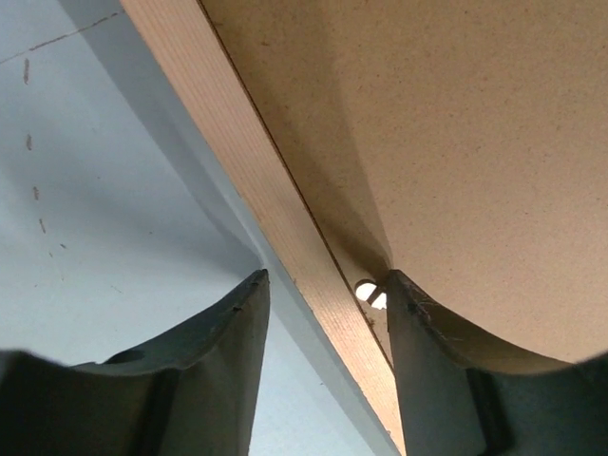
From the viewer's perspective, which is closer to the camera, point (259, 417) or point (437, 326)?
point (437, 326)

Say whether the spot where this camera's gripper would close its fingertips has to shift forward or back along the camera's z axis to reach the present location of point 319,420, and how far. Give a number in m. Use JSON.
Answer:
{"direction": "forward", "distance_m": 0.052}

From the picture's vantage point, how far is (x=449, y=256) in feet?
0.50

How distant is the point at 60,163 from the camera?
0.405 ft

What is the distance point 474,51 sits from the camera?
0.377 feet

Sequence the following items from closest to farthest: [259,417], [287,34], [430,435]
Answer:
[430,435] < [287,34] < [259,417]

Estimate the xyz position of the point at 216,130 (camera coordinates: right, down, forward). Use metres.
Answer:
(-0.023, -0.025, 0.108)

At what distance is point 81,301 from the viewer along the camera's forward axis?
14.7cm

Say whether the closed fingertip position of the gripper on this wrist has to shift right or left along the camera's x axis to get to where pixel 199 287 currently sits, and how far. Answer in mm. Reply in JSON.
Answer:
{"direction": "left", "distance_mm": 46}

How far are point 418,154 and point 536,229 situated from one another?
63mm

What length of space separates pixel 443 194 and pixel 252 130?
0.227ft

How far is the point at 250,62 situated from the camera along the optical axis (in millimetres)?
108

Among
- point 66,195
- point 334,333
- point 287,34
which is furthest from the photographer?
point 334,333

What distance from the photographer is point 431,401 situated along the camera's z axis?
0.259 ft

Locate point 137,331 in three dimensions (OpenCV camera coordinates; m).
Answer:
(-0.062, 0.039, 0.157)

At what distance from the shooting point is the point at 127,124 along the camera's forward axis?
121 millimetres

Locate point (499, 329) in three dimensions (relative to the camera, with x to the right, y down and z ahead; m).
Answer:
(0.088, 0.045, 0.177)

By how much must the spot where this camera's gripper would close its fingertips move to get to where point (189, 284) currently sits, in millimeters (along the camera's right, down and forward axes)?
(-49, 1, 2)

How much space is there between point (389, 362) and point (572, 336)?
3.77 inches

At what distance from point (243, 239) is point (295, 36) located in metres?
0.07

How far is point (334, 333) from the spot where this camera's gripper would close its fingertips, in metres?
0.02

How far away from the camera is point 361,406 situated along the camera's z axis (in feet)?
0.67

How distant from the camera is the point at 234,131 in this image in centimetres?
10.8

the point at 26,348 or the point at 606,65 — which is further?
the point at 26,348

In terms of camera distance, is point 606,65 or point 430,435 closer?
point 430,435

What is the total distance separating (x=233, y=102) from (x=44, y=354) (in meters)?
0.12

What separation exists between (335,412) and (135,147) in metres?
0.15
